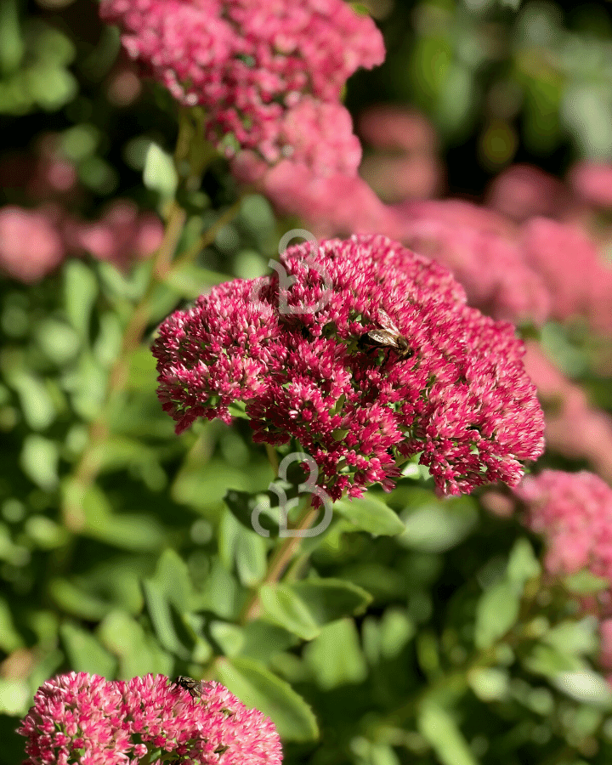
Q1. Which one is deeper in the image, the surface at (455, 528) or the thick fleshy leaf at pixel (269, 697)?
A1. surface at (455, 528)

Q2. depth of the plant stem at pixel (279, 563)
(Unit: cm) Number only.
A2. 35.1

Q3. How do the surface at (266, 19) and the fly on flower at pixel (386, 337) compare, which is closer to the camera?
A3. fly on flower at pixel (386, 337)

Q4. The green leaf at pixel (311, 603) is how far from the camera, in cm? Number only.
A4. 35.2

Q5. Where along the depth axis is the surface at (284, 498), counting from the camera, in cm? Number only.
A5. 33.2

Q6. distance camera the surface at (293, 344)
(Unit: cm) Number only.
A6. 31.7

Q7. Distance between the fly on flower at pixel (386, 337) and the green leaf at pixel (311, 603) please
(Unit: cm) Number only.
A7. 8.7

